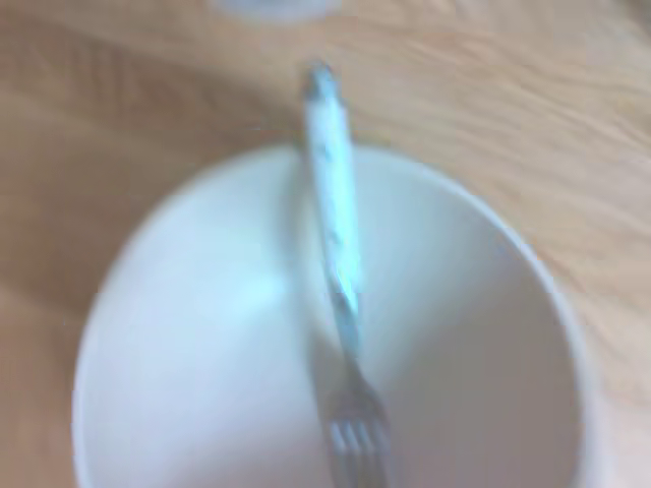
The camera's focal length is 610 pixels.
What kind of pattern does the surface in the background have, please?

A light brown wood grain

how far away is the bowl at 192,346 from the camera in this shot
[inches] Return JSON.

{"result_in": 11.2}

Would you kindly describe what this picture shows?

This blurry picture shows a fork with a pale handle resting in a white bowl on a wooden surface.

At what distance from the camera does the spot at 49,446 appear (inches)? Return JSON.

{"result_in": 11.4}

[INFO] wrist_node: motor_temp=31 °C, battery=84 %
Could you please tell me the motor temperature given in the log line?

The motor temperature in the log line is 31 °C.

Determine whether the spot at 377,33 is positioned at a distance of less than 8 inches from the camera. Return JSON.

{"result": false}

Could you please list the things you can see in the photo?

I can see a fork, a white bowl, a wooden surface and part of a pale object at the top edge.

